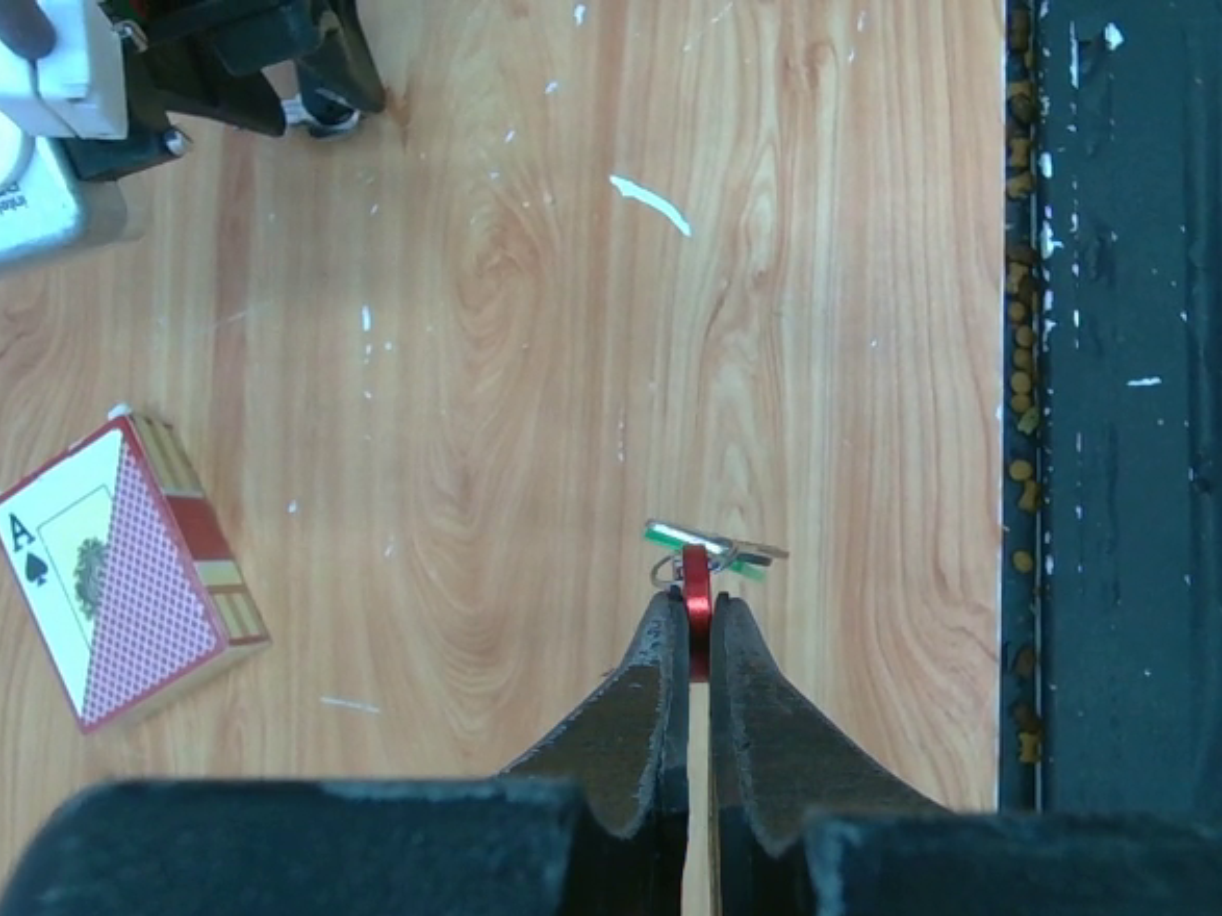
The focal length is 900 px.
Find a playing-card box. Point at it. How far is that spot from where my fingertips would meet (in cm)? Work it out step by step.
Where the fingertips would meet: pixel (703, 613), depth ≈ 14.9 cm
Playing-card box: pixel (115, 546), depth ≈ 30.1 cm
Forward = object depth - fingertip depth = 30.1 - 14.9 = 15.2 cm
Right of the fingertips ≈ -20.0 cm
Down from the fingertips ≈ -0.4 cm
Total distance = √(forward² + right² + down²) = √(15.2² + (-20.0)² + (-0.4)²) = 25.1 cm
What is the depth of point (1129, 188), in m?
0.264
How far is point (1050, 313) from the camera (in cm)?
26.8
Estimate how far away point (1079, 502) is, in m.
0.263
